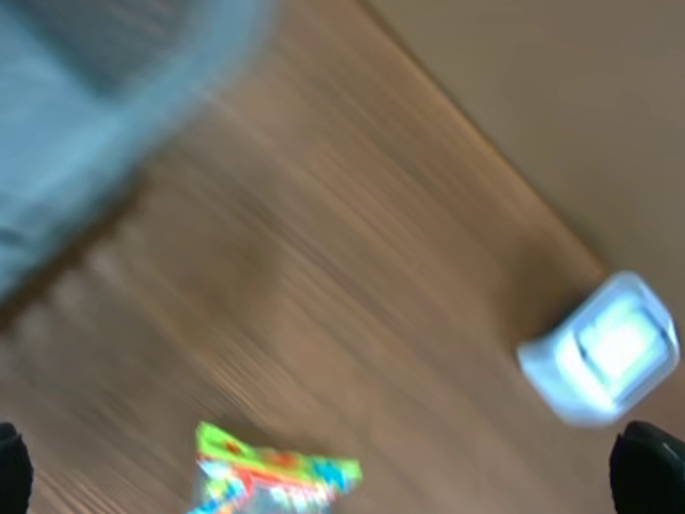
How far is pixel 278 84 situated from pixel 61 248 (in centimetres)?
25.4

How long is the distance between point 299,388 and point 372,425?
79 mm

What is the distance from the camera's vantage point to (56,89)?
0.448m

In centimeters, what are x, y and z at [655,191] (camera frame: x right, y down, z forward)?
(29.1, -6.2, 54.2)

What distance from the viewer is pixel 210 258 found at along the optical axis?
51.3 centimetres

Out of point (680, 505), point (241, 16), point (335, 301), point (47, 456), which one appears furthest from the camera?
point (335, 301)

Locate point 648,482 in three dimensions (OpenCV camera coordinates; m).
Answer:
(0.045, 0.034, 0.087)

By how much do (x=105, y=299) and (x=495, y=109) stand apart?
42.1cm

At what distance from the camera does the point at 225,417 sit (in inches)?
19.42

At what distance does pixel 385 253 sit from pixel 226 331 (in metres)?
0.174

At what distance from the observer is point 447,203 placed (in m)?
0.611

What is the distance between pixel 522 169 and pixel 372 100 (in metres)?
0.184

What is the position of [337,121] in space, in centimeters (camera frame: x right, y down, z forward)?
(-0.6, -13.7, 58.3)

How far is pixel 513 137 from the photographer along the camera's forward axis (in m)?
0.613

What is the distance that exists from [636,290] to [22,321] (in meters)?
0.552

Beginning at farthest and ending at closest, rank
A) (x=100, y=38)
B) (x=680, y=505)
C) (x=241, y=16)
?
(x=100, y=38) > (x=241, y=16) > (x=680, y=505)

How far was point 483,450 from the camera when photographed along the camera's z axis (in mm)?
574

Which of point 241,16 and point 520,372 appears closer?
point 241,16

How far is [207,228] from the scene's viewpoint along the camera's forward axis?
517 mm

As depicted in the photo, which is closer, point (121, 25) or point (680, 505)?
point (680, 505)

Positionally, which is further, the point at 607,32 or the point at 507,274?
the point at 507,274

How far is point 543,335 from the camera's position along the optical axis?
2.047 feet

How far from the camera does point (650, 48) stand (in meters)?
0.443
